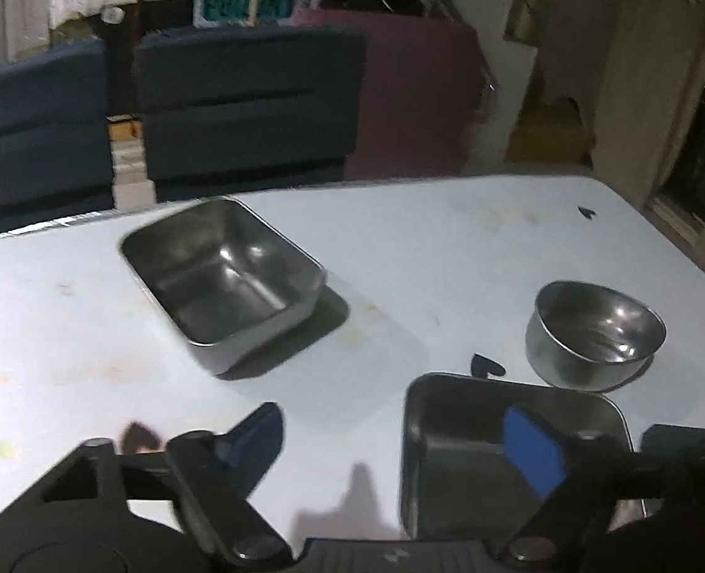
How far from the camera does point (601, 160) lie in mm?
2480

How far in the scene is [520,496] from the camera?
9.49 inches

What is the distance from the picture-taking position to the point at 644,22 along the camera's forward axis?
6.221ft

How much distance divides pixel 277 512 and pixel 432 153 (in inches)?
75.87

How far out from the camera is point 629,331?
0.33m

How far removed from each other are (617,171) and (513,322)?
258.1cm

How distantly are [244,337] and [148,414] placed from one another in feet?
0.27

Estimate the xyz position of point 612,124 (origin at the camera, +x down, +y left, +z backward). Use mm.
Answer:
(-988, -1522, -2348)

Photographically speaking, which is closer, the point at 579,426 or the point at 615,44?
the point at 579,426

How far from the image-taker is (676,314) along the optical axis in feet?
1.28

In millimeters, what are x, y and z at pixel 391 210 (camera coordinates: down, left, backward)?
(-75, -38, -459)

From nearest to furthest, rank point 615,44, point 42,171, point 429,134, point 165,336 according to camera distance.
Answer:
1. point 165,336
2. point 42,171
3. point 429,134
4. point 615,44

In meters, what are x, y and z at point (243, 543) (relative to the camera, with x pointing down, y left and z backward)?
(0.038, 0.017, -0.061)

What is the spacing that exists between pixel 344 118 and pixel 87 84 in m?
0.45

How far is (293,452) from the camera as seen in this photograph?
25.6cm

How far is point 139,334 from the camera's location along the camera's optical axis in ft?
1.00

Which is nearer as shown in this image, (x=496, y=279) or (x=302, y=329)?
(x=302, y=329)

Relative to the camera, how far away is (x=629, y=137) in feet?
7.37

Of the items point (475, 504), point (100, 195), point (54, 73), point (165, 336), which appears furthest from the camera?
point (100, 195)

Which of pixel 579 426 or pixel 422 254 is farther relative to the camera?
pixel 422 254

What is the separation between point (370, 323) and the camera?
341mm

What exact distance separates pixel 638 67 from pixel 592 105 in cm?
45.2

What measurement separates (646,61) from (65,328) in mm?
2786
